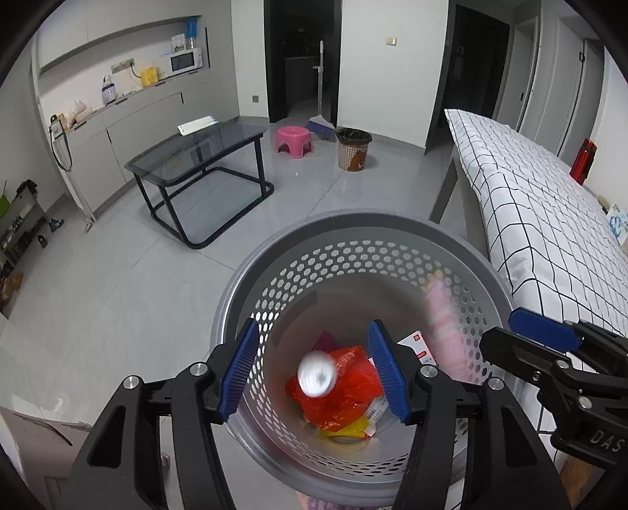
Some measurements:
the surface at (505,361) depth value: 9 cm.
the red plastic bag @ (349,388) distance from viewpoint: 24 cm.
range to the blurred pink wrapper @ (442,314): 26 cm.
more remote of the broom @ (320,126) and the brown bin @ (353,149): The broom.
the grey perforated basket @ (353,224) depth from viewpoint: 25 cm.
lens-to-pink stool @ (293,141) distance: 173 cm.
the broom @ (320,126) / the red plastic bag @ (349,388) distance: 213 cm.
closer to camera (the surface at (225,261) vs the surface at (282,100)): The surface at (225,261).
